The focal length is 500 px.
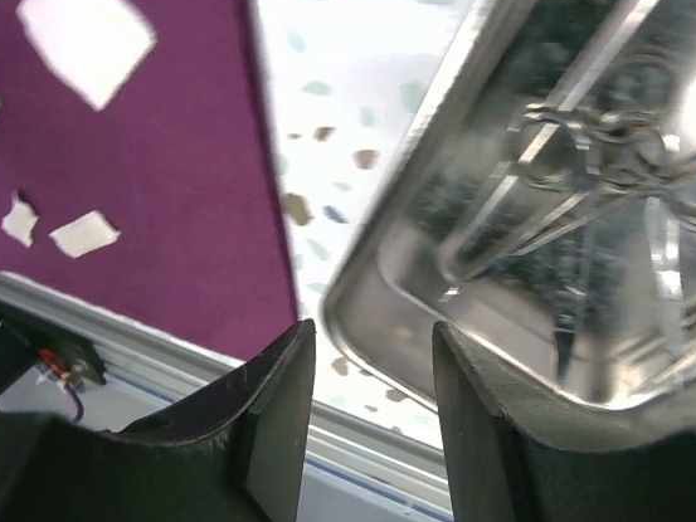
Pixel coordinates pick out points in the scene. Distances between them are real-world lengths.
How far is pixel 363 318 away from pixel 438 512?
0.812ft

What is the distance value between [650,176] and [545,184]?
0.110 ft

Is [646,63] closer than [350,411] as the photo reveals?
Yes

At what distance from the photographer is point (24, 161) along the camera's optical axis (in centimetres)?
32.1

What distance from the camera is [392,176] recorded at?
20.6cm

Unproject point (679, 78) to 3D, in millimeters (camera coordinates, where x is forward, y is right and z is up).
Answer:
(137, 95, 53)

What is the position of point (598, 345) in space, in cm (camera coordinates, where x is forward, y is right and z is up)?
(21.1, 11.1, -3.7)

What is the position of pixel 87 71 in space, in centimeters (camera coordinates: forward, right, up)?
(24.3, -12.4, 9.0)

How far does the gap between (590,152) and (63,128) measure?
26.8 centimetres

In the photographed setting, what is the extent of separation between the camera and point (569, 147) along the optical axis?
0.16 metres

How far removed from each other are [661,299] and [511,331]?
0.07m

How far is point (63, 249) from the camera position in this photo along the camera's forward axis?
0.37 m

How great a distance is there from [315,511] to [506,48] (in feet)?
1.61

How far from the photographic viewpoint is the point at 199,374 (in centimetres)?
42.0

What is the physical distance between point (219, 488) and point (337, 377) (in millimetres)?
271

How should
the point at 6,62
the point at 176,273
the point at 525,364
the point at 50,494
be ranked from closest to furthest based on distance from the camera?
the point at 50,494 < the point at 525,364 < the point at 6,62 < the point at 176,273

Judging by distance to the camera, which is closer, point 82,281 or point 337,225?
point 337,225

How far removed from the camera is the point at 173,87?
0.23m

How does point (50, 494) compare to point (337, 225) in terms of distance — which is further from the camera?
point (337, 225)

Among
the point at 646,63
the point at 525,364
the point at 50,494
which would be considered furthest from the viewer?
the point at 525,364

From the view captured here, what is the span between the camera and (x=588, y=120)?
0.509 ft

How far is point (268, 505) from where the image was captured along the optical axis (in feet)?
0.28

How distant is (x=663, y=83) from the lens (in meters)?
0.14
